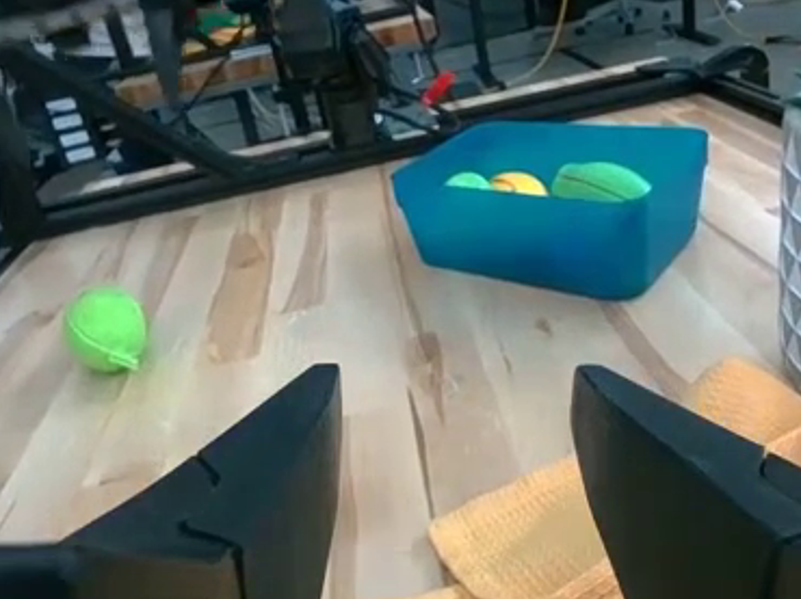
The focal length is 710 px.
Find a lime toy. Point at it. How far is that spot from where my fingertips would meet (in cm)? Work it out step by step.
Where the fingertips would meet: pixel (476, 395), depth ≈ 10.9 cm
Lime toy: pixel (104, 318), depth ≈ 45.4 cm
Ahead = object depth − fingertip depth = 45.4 − 10.9 = 34.5 cm
Right of the fingertips ≈ -20.6 cm
Down from the fingertips ≈ 1.0 cm
Total distance = √(ahead² + right² + down²) = √(34.5² + (-20.6)² + 1.0²) = 40.2 cm
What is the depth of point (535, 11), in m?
4.471
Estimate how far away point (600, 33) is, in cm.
478.3
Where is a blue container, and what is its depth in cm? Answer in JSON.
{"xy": [592, 247], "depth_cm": 40.5}
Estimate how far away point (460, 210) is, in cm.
45.6
